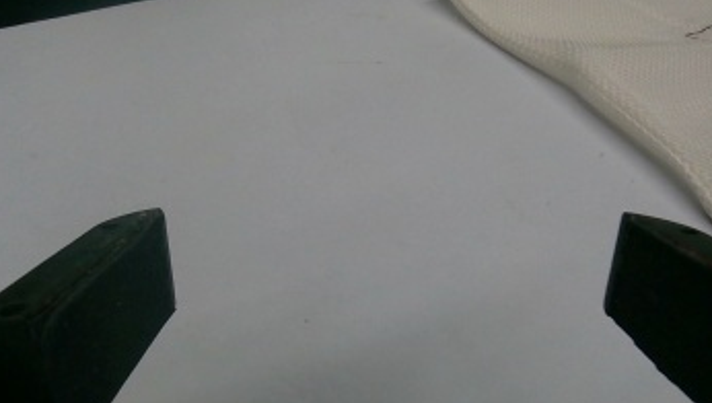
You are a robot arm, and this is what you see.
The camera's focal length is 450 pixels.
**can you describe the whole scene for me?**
a plain, light grey or white surface fills most of the view, with a dark gripper finger on each side. a cream-coloured textured fabric item lies in the top right corner, and there's a dark area at the top left. nothing is between the fingers except the bare surface.

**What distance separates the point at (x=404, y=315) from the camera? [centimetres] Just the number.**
18.4

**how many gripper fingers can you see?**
two

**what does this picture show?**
it shows a robot gripper's open dark fingers over a mostly empty pale surface, with some cream fabric off to one corner.

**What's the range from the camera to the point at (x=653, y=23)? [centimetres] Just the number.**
34.9

